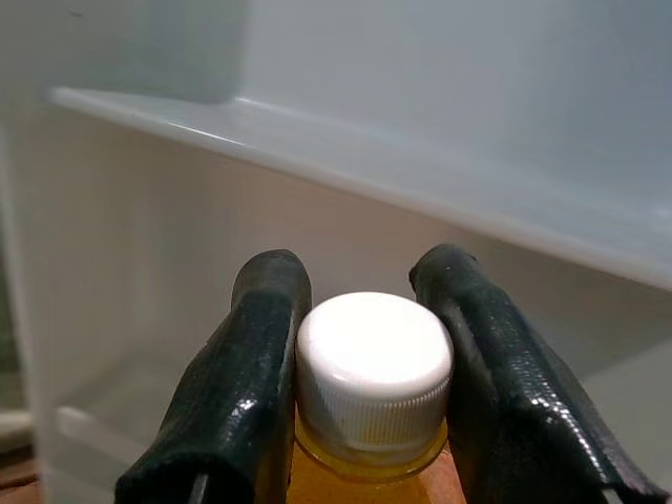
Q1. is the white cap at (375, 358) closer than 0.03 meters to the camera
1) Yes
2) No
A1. 2

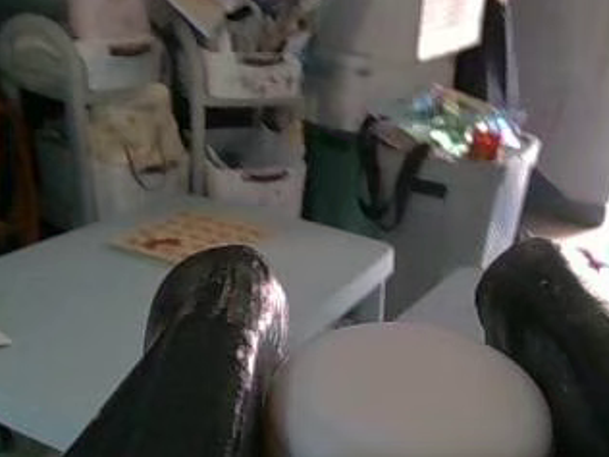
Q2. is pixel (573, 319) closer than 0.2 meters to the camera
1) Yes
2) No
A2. 1

